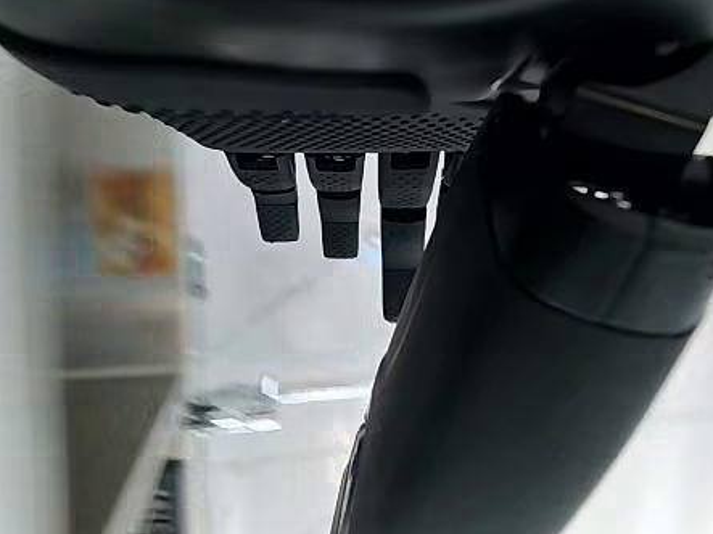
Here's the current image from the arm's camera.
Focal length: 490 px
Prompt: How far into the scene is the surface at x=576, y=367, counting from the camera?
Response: About 6.9 centimetres.

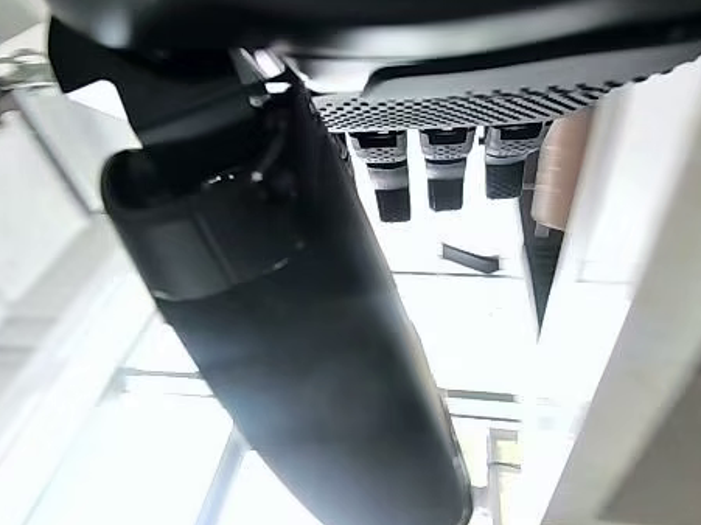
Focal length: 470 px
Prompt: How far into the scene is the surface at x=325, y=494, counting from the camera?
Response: About 8.5 centimetres.

